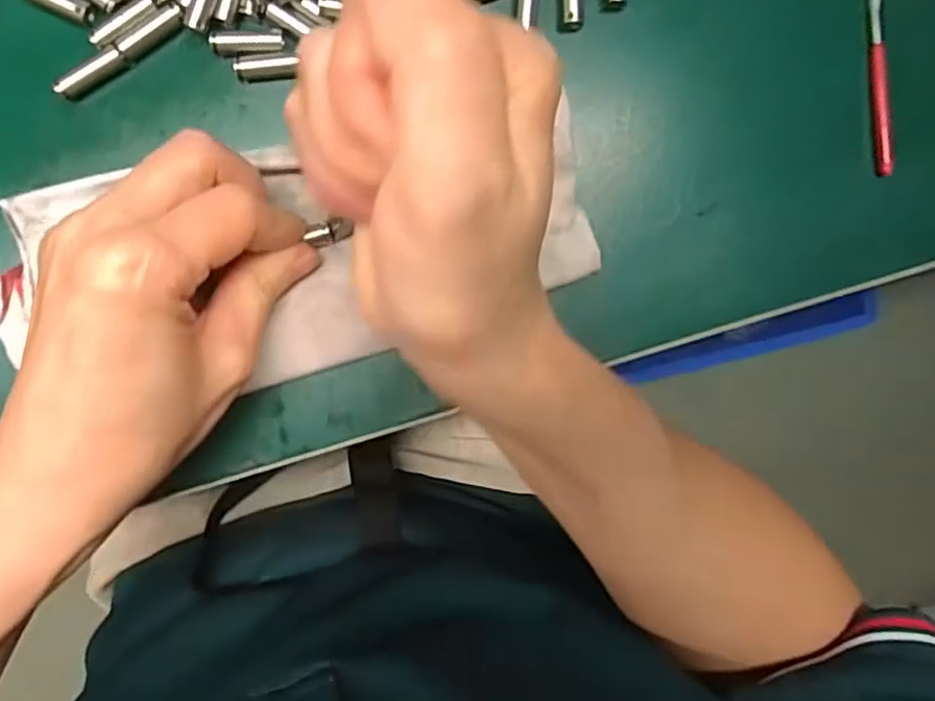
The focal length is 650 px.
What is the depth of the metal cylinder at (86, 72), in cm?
22.5
